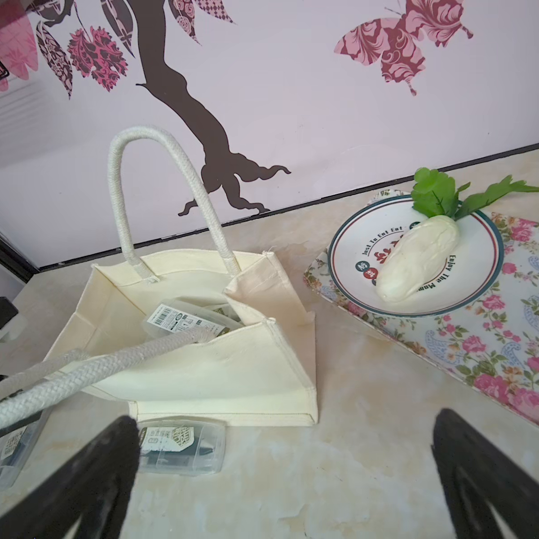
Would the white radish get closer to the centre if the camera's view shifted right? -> Yes.
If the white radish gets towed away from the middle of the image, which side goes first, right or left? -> Right.
